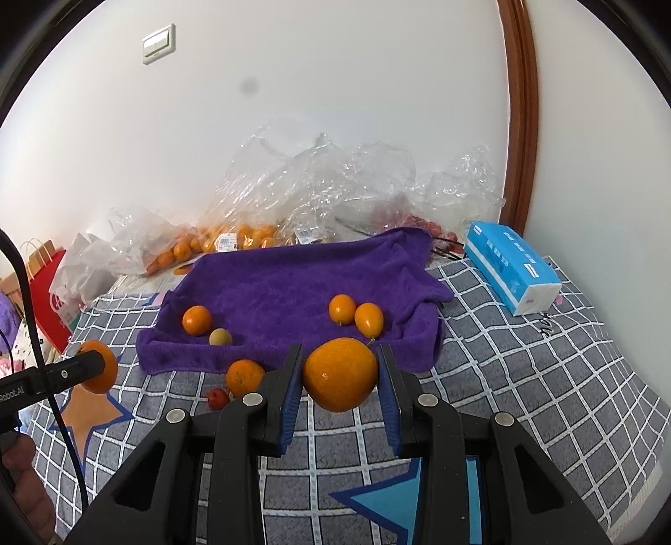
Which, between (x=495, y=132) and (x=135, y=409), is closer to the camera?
(x=135, y=409)

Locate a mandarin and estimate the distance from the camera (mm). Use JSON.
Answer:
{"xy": [196, 320], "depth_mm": 288}

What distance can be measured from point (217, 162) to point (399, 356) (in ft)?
1.652

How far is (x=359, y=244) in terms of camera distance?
39.8 cm

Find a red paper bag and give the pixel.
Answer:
[46,293]

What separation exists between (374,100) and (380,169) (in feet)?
0.752

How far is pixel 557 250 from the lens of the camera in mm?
410

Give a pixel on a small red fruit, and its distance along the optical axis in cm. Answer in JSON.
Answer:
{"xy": [218, 398], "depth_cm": 21.4}

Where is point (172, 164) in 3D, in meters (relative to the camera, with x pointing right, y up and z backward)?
(-0.373, 0.270, -0.439)

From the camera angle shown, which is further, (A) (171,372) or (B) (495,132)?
(B) (495,132)

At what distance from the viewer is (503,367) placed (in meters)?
0.224

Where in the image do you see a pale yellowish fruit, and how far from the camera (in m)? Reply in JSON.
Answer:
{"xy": [220, 336], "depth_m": 0.269}

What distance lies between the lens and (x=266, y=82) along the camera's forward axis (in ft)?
1.213

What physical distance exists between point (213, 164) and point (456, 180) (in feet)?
1.634

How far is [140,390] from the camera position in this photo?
0.224m

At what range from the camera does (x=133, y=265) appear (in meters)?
0.392

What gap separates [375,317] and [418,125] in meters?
0.416

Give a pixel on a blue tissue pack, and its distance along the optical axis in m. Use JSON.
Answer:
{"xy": [511, 268], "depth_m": 0.280}

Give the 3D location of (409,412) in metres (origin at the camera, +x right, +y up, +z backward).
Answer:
(0.022, -0.040, -0.072)

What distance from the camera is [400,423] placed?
0.070 meters

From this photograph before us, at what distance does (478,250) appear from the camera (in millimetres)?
353

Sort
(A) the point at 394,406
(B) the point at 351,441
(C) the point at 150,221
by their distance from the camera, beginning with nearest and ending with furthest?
(A) the point at 394,406 → (B) the point at 351,441 → (C) the point at 150,221
